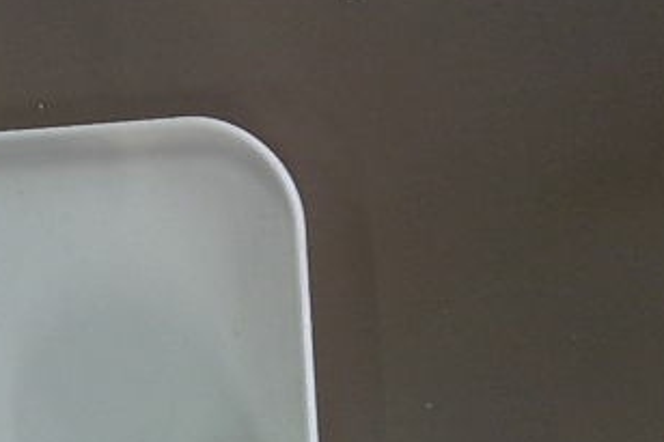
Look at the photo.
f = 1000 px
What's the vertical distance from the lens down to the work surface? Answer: Around 28.8 cm
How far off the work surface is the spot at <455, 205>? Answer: Around 0.0 cm
